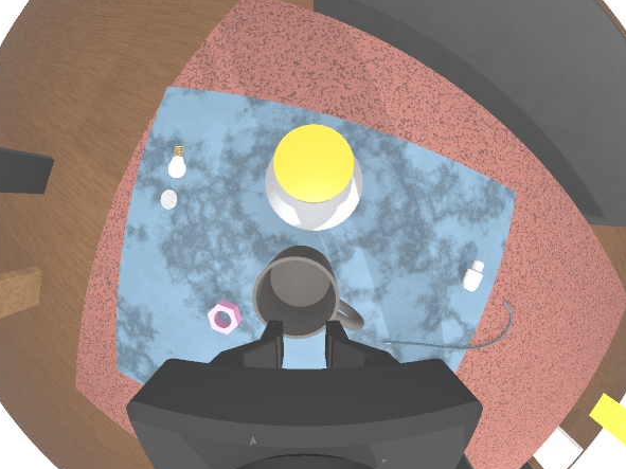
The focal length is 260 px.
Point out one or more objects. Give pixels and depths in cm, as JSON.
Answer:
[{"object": "nut", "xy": [219, 322], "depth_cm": 27.5}, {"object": "coin", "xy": [168, 199], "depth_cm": 27.2}, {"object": "mug", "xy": [301, 294], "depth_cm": 27.6}, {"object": "plug", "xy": [474, 275], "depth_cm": 25.9}, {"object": "bottle", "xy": [314, 178], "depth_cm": 9.5}, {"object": "bulb", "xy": [177, 163], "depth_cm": 25.2}]

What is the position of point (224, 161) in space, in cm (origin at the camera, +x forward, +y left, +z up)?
(27.1, 9.8, 8.1)

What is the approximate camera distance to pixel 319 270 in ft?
0.900

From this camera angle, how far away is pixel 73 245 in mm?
961

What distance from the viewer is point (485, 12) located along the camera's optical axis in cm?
25.3

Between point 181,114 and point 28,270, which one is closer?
point 181,114

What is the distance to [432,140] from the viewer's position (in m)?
0.268

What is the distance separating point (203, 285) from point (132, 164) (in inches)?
7.13

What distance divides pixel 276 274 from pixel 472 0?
521 millimetres

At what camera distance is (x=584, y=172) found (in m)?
0.385

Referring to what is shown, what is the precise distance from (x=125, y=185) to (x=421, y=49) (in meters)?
0.618

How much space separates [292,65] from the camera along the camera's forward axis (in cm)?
26.2

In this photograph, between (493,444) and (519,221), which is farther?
(493,444)

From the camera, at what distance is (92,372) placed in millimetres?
295

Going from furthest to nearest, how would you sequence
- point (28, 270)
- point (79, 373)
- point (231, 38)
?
1. point (28, 270)
2. point (79, 373)
3. point (231, 38)

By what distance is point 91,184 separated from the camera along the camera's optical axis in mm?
939

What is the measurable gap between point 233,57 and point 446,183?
0.973 feet

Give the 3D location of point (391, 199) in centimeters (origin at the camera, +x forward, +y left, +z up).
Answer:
(27.3, -8.5, 3.8)
